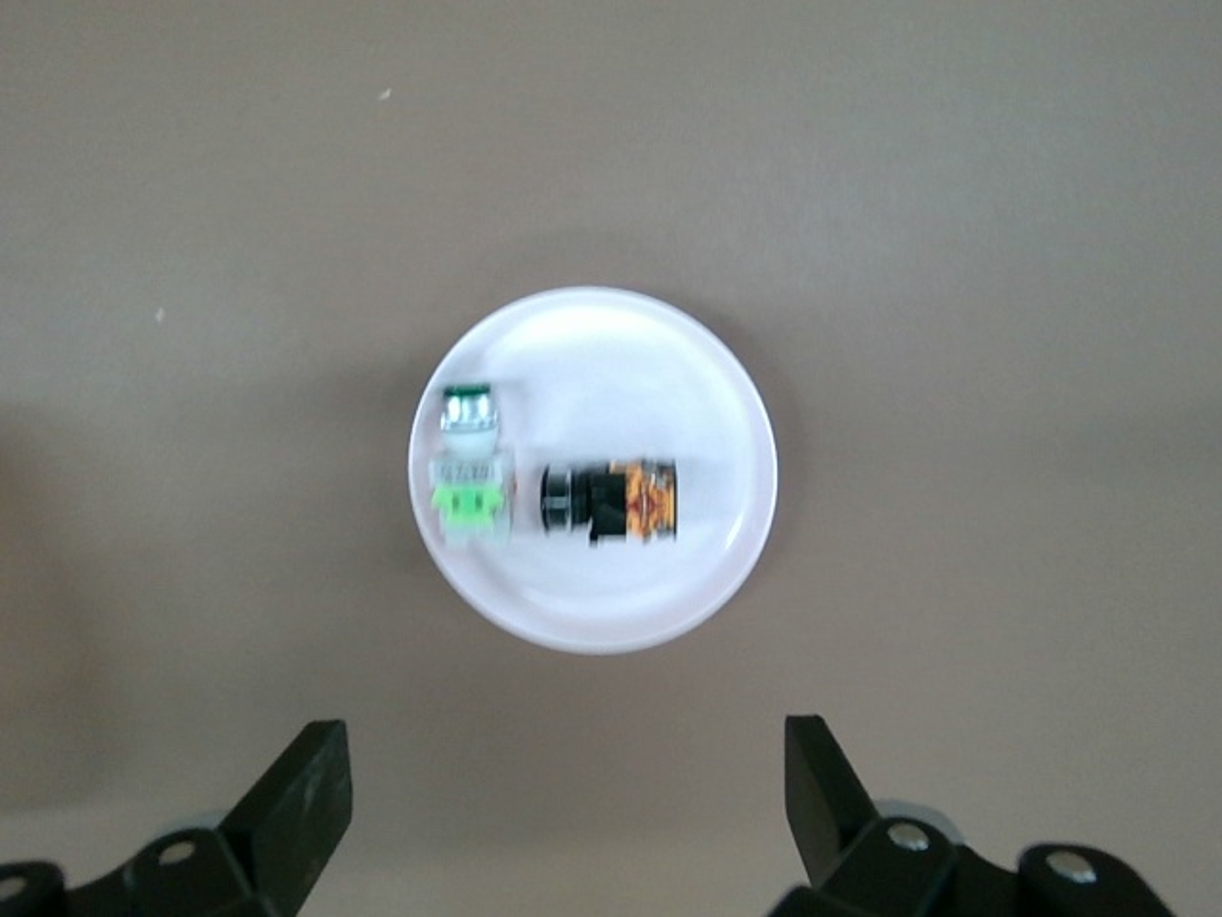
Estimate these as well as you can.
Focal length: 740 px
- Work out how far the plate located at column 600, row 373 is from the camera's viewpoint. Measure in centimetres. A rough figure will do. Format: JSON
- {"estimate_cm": 37}
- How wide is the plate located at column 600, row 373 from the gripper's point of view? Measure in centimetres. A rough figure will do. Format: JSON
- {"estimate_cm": 19}
